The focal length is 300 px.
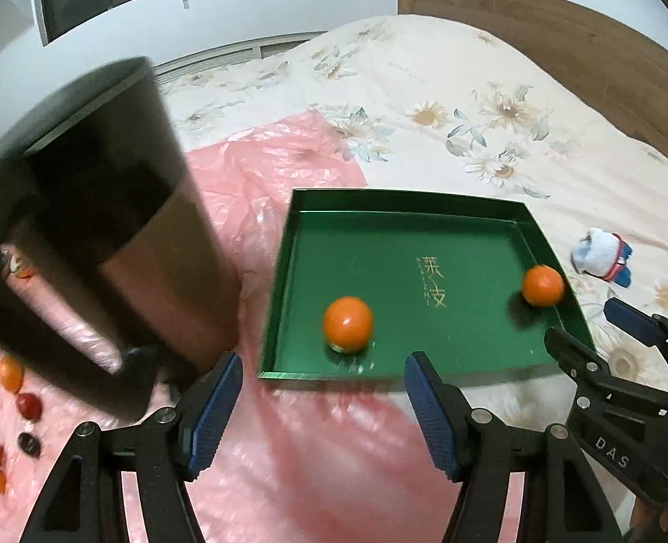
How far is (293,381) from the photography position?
0.195m

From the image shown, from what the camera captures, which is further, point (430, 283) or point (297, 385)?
point (430, 283)

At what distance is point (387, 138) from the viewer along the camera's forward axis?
1.554 feet

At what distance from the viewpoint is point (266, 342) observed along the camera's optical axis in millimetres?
207

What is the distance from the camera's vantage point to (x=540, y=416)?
0.178 meters

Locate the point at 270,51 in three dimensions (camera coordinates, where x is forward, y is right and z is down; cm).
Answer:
(145.7, -38.4, -140.1)

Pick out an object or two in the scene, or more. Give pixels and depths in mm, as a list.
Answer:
- green tray [416, 254]: 301 mm
- pink plastic sheet [320, 460]: 169 mm
- tall dark metallic cup [95, 225]: 100 mm

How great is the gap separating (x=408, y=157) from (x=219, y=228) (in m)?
0.300

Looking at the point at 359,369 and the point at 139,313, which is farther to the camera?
the point at 359,369

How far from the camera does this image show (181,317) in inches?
6.99

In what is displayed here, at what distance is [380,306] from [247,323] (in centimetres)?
11.7

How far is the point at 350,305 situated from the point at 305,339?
0.054m

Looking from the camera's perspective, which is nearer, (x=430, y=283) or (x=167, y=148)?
(x=167, y=148)

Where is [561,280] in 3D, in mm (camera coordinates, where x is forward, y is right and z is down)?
(229, 227, 7)

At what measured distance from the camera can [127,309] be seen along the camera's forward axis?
5.46 inches

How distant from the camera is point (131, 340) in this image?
15.2 centimetres

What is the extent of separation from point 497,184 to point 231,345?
40.8cm

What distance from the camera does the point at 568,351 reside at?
0.397ft
